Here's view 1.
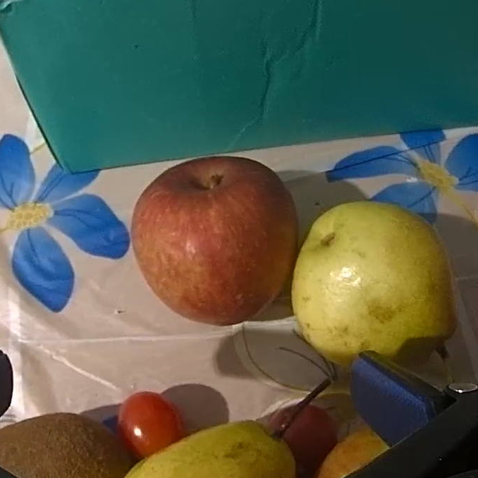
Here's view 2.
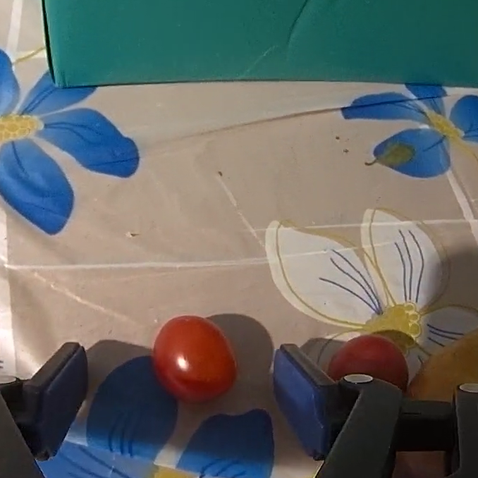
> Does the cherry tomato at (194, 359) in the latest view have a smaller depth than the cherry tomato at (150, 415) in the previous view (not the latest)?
Yes
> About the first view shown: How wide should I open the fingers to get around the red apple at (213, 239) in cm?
6.1cm
